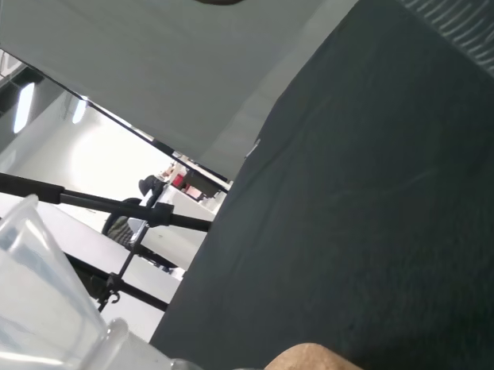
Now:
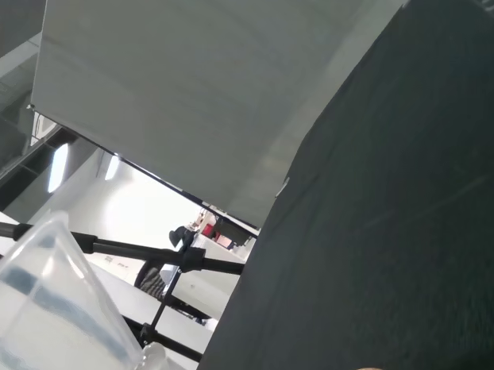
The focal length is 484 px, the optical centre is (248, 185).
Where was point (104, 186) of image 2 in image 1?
[70, 130]
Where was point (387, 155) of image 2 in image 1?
[353, 132]
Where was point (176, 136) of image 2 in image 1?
[148, 86]
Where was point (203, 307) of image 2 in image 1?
[170, 256]
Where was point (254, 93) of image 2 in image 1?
[230, 46]
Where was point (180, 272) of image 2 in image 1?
[148, 227]
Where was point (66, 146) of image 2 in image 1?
[32, 86]
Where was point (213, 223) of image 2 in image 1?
[183, 174]
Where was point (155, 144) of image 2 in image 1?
[126, 91]
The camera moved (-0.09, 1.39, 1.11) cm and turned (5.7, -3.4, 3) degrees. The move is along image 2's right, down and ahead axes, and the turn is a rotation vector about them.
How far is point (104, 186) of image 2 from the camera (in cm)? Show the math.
Same point in image 1: (70, 130)
Lens distortion: small
Corrected for the turn = (70, 130) rotated by (-5.7, 3.4, -3) degrees = (101, 187)
Shift in x = 101 - 104 = -3 px, too small to triangulate
Depth by eye ≈ 639.0 cm
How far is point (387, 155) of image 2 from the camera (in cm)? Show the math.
Same point in image 1: (353, 132)
Lens distortion: small
Corrected for the turn = (353, 132) rotated by (-5.7, 3.4, -3) degrees = (381, 174)
Shift in y = 174 - 155 = 19 px
Pixels from centre = 174 - 185 = -11 px
Depth = (focal length * move down - pixels from centre * move ahead) / shift = (484 * 1.39 - (-11) * 1.11) / 19 = (672.76 - (-12.21)) / 19 = 684.97 / 19 = 36.1 cm
